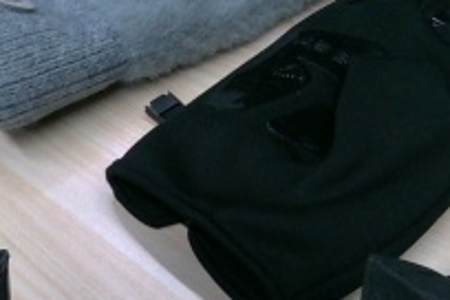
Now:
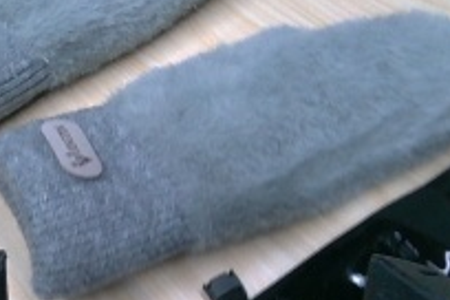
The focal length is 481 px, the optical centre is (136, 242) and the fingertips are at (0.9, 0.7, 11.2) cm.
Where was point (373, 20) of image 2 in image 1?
out of view
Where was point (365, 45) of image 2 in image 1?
out of view
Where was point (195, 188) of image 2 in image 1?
[122, 11]
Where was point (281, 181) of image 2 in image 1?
out of view
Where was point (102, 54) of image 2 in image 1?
out of view
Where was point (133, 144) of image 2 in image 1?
out of view
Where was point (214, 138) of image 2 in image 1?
out of view
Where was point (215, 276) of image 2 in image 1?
[154, 99]
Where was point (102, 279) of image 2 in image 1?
[46, 95]
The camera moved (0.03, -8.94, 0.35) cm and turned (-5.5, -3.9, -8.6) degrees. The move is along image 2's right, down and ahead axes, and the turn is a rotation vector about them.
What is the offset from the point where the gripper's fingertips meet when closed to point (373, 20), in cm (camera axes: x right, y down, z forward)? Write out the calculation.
Same point in image 1: out of view, so can't triangulate
Depth by eye: about 22.5 cm
Right of the camera: about 11.2 cm
Down from the camera: about -10.5 cm
Offset = (right, down, depth) - fingertips = (11.2, -10.5, 22.5) - (0.9, 0.7, 11.2) = (10.3, -11.2, 11.3) cm
Between the fingers? no
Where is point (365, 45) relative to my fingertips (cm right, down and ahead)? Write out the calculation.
Same point in image 1: out of view, so can't triangulate
Depth by eye: about 21.2 cm
Right of the camera: about 10.2 cm
Down from the camera: about -8.8 cm
Offset = (right, down, depth) - fingertips = (10.2, -8.8, 21.2) - (0.9, 0.7, 11.2) = (9.3, -9.5, 10.0) cm
Between the fingers? no
